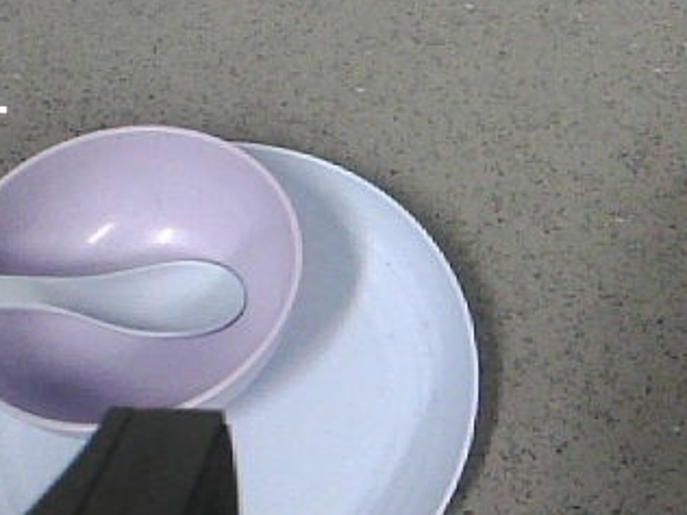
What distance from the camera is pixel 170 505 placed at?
0.097 meters

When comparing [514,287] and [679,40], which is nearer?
[514,287]

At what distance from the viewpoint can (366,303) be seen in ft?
1.530

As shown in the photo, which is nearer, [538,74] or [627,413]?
[627,413]

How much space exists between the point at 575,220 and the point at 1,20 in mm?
308

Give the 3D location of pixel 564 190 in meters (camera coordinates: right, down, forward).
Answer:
(0.105, -0.032, 0.503)

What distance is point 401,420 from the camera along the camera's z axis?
0.440 meters

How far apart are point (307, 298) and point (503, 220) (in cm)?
9.9

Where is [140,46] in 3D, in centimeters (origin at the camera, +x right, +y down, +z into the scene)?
(-10.2, -10.7, 55.7)

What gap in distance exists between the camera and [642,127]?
520mm

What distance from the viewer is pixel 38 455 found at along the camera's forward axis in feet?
1.451

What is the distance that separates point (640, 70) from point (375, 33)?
13.9cm

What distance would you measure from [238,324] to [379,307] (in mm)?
59

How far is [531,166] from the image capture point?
1.672 ft

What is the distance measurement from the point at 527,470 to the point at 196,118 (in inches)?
9.16

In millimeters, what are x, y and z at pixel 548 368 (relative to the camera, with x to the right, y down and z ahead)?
(88, 48, 456)

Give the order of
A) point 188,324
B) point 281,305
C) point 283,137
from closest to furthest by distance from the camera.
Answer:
point 281,305, point 188,324, point 283,137

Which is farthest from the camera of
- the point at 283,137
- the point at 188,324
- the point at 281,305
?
the point at 283,137

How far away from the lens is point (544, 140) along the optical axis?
1.699 ft

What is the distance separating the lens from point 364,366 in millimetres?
454

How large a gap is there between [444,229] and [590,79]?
120 millimetres

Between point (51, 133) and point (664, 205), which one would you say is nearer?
point (664, 205)

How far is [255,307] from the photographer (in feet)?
1.501
